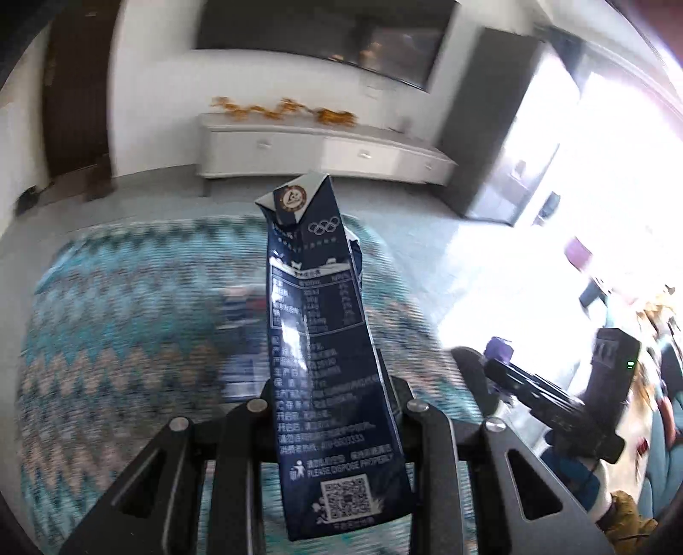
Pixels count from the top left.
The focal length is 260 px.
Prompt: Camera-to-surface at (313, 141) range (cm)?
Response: 127 cm

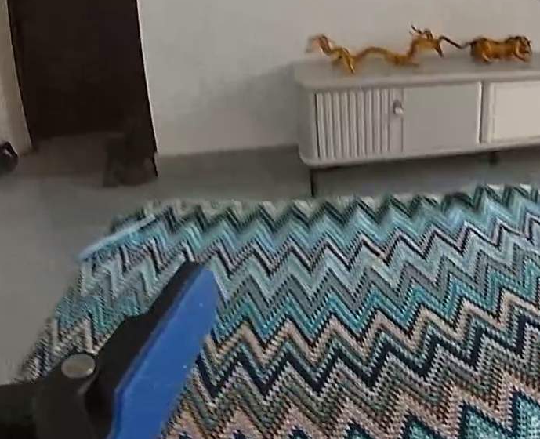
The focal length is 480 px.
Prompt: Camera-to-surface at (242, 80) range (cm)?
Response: 178 cm

